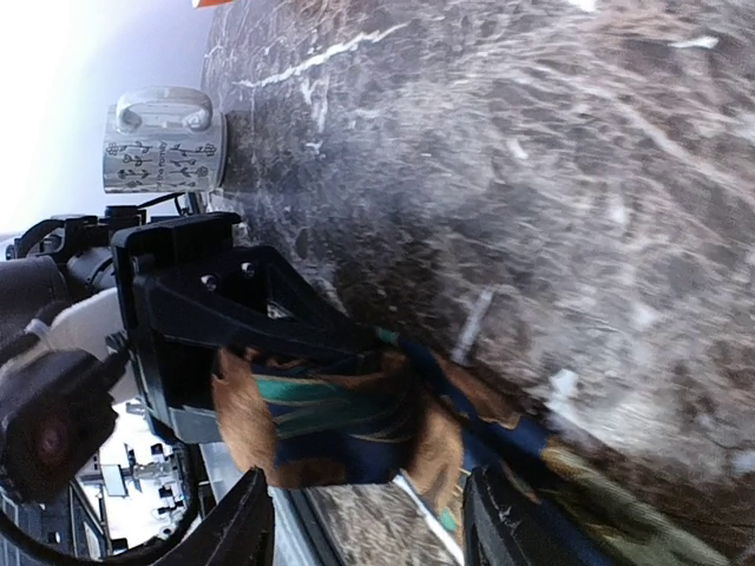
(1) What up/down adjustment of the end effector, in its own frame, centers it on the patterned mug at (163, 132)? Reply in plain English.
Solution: The up/down offset of the patterned mug at (163, 132) from the tool axis, in the gripper's frame, is 74 millimetres up.
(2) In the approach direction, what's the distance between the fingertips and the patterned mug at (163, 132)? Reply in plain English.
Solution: The approach depth from the fingertips to the patterned mug at (163, 132) is about 279 millimetres.
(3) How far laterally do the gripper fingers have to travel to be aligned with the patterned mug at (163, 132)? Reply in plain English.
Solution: Compared with the fingertips, the patterned mug at (163, 132) sits off to the side by 184 millimetres left.
